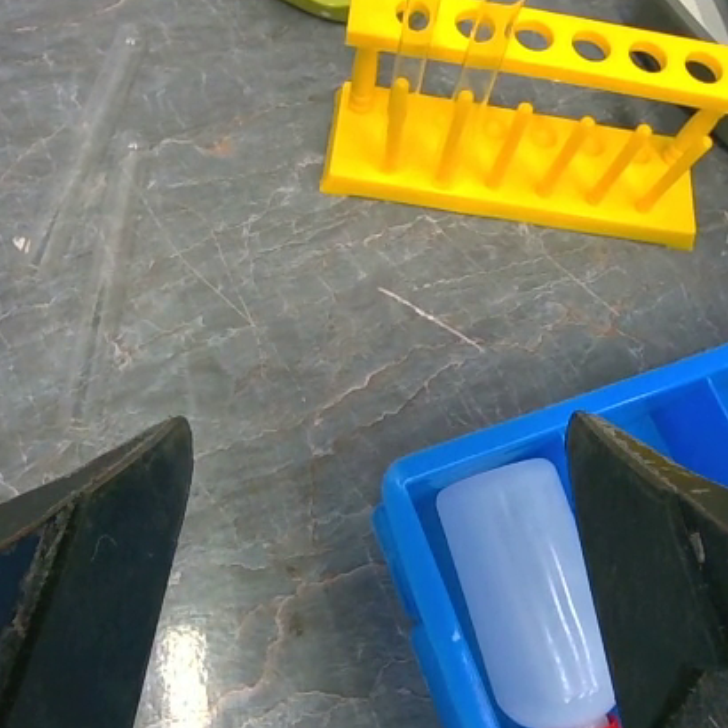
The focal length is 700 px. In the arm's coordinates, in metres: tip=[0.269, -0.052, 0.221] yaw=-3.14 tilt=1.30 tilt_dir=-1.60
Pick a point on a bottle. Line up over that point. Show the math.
Bottle: pixel (508, 519)
Where the gripper would land: (331, 559)
Error right in the picture ~ 0.074 m
Error up in the picture ~ 0.011 m
Picture right, in the arm's axes = (cos(yaw), sin(yaw)) = (cos(-3.14), sin(-3.14)) = (-1.000, -0.002)
Picture up, in the arm's axes = (-sin(yaw), cos(yaw)) = (0.002, -1.000)
Move = error right * picture right + error up * picture up = 0.074 * (-1.000, -0.002) + 0.011 * (0.002, -1.000) = (-0.074, -0.011) m
Goal = tip + move = (0.269, -0.052) + (-0.074, -0.011) = (0.195, -0.063) m
Length of the move = sqrt((-0.074)**2 + (-0.011)**2) = 0.075 m
Lined up before the move (within 0.02 m)? 0.075 >= 0.02, so no
